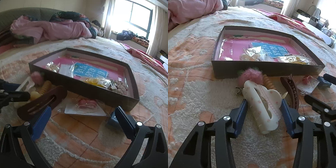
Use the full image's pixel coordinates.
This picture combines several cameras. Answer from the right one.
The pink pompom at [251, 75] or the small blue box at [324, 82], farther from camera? The small blue box.
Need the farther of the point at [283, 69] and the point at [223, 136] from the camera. The point at [283, 69].
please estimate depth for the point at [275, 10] 1.998 metres.
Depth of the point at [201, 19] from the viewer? 0.407 metres.
